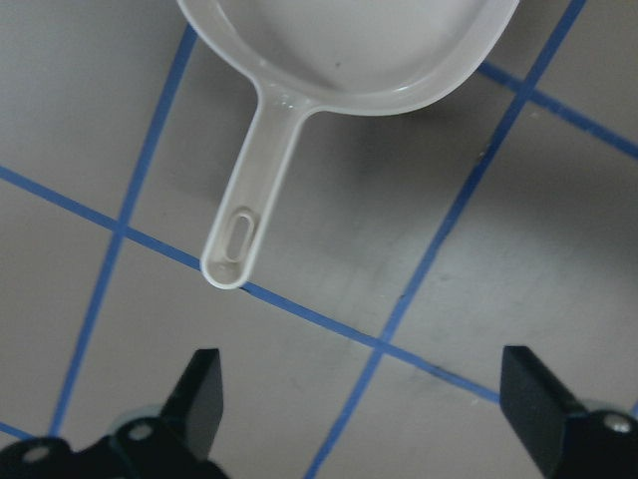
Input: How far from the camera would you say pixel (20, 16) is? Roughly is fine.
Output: ~34 cm.
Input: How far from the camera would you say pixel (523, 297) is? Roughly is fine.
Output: ~40 cm.
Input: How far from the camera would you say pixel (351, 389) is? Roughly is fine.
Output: ~43 cm.
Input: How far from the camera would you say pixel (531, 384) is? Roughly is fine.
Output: ~12 cm.
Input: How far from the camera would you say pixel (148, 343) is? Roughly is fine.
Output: ~42 cm.
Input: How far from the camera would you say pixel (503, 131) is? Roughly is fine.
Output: ~36 cm.
